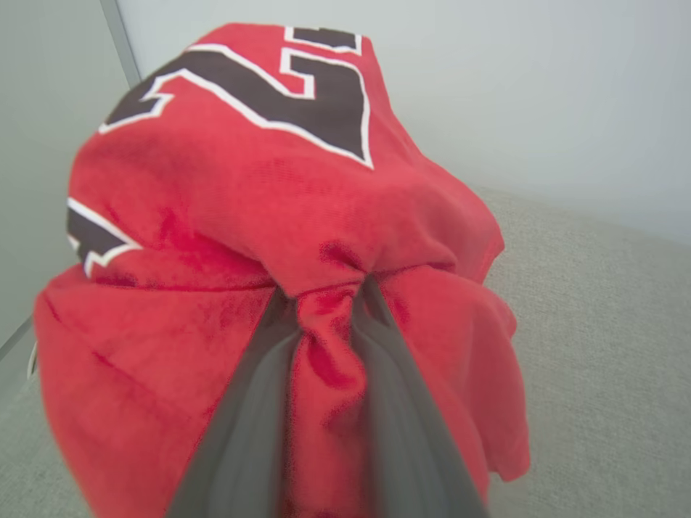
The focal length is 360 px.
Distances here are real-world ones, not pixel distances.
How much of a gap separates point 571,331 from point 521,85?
1.017 ft

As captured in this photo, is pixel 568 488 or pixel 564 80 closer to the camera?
pixel 568 488

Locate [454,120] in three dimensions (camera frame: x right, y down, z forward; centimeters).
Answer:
(14.7, -18.9, 47.7)

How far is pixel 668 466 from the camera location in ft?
0.665

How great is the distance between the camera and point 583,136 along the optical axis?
431mm

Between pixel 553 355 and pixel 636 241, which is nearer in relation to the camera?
pixel 553 355

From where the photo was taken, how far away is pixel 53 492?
18.0cm

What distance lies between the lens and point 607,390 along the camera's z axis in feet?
0.755

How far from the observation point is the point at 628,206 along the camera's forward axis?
1.537ft

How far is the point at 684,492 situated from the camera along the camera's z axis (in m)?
0.194

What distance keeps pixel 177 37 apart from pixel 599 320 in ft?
2.224

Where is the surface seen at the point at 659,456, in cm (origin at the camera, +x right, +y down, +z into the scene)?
(18.7, 11.8, 20.6)

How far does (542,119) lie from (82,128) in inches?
26.03

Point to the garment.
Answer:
[240,186]

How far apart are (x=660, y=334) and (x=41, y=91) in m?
0.738

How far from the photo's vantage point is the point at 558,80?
399mm

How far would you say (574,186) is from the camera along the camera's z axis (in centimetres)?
47.9

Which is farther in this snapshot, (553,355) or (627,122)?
(627,122)
